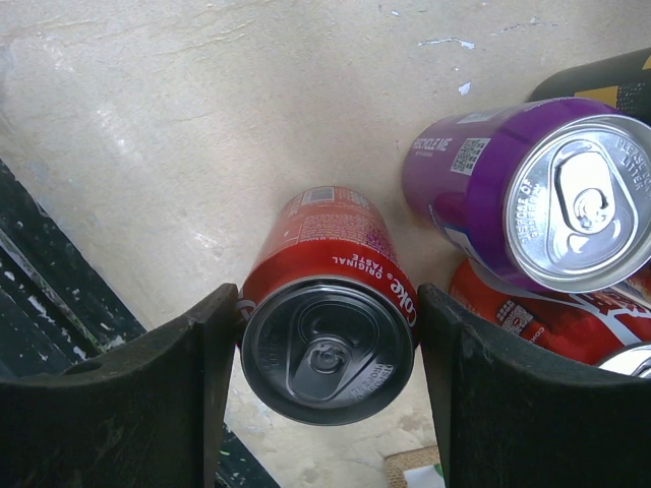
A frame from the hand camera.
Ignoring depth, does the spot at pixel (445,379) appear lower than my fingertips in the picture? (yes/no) Yes.
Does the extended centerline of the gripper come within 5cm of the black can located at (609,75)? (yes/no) No.
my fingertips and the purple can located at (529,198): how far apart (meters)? 0.074m.
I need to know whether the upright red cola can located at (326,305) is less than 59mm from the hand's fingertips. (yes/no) Yes.
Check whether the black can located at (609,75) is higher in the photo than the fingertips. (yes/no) Yes.
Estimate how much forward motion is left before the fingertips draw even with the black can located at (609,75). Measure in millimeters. 71mm.
